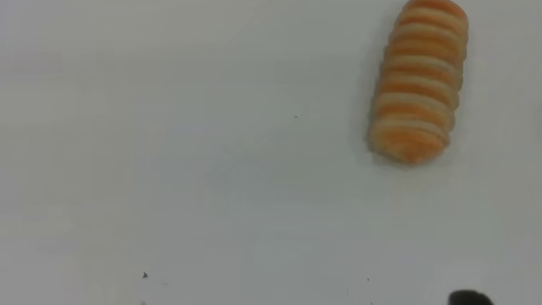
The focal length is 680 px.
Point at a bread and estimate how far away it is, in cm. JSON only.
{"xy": [420, 77], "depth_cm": 51.7}
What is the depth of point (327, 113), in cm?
54.0
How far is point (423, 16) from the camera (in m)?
0.54
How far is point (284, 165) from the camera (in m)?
0.52
